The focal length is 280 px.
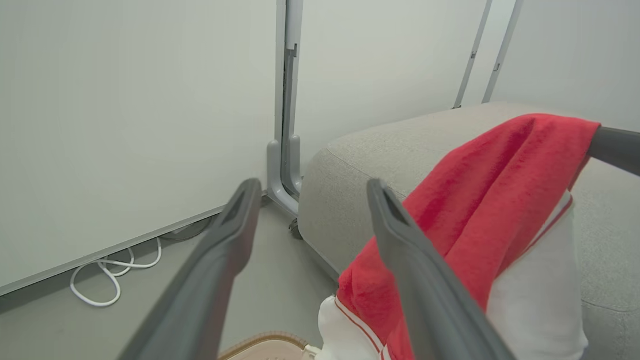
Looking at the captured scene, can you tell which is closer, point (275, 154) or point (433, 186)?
point (433, 186)

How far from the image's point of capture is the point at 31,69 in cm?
41.9

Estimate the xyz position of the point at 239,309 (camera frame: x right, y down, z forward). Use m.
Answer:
(-0.175, 0.282, 0.619)

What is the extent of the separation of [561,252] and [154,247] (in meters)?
0.831

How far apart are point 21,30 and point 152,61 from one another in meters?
0.189

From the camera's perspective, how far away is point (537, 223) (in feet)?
0.599

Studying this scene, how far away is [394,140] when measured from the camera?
22.31 inches

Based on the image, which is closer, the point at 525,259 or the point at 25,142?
the point at 525,259

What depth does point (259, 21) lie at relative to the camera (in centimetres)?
63.0

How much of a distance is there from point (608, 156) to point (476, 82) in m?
1.467

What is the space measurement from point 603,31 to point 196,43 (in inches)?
53.91

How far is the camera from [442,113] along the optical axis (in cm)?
80.1

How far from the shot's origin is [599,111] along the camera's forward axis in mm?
1009

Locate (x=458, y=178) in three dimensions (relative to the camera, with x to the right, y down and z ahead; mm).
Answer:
(110, -1, 220)

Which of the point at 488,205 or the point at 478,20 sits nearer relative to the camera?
the point at 488,205

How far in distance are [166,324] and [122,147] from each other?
63.3 centimetres

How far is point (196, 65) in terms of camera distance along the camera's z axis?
22.98 inches

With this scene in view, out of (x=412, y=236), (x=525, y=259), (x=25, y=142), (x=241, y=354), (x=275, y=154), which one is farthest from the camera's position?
(x=275, y=154)

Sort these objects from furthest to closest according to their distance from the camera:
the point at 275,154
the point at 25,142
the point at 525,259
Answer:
the point at 275,154
the point at 25,142
the point at 525,259

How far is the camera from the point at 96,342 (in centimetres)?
53.1

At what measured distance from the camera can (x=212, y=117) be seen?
0.660 meters

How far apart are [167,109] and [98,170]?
180 mm

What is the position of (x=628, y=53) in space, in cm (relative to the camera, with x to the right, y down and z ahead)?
(108.7, -44.5, 89.4)
